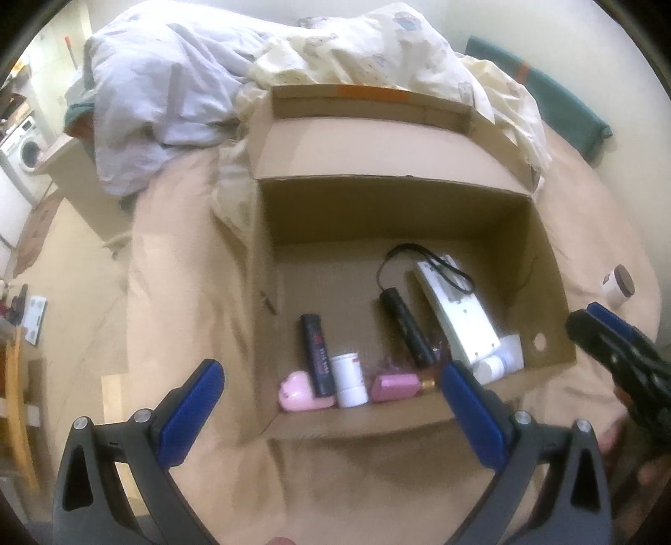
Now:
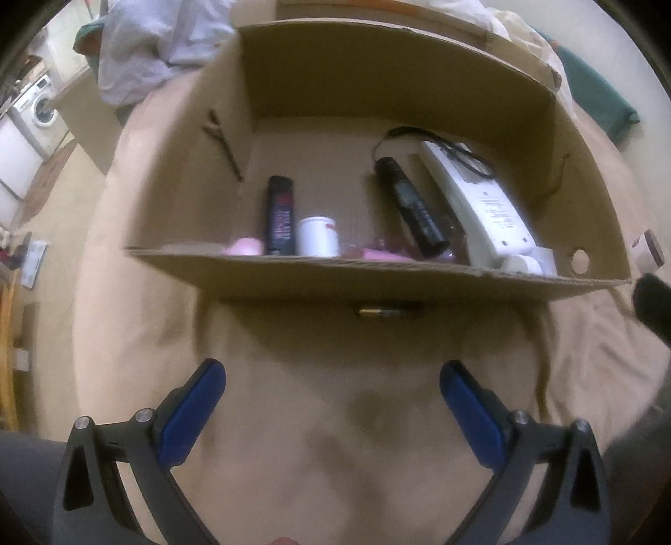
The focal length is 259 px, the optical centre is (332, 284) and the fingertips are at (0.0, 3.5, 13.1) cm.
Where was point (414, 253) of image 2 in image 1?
[413, 366]
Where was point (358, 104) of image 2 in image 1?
[363, 231]
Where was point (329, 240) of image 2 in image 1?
[357, 372]
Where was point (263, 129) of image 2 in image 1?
[282, 258]
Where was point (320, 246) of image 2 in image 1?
[352, 380]
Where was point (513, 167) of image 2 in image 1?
[489, 256]
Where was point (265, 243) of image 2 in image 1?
[311, 379]
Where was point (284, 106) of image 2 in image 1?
[299, 237]
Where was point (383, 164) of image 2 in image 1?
[387, 295]
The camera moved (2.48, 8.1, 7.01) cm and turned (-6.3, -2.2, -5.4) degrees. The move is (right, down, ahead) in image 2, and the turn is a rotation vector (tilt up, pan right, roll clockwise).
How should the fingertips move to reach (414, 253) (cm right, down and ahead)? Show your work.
Match in image 1: (413, 366)
Lens distortion: too large to triangulate
Estimated depth ≈ 16.9 cm
Right of the camera ≈ 5.6 cm
Down from the camera ≈ -2.2 cm
From the fingertips = (right, down, depth) - fingertips = (5.6, -2.2, 16.9) - (0.0, 3.5, 13.1) = (5.6, -5.7, 3.8) cm
Between the fingers? no
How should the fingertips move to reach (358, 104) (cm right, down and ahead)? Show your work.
Match in image 1: (363, 231)
Lens distortion: too large to triangulate
Estimated depth ≈ 19.2 cm
Right of the camera ≈ 2.4 cm
Down from the camera ≈ -16.3 cm
From the fingertips = (right, down, depth) - fingertips = (2.4, -16.3, 19.2) - (0.0, 3.5, 13.1) = (2.4, -19.8, 6.1) cm
Between the fingers? no
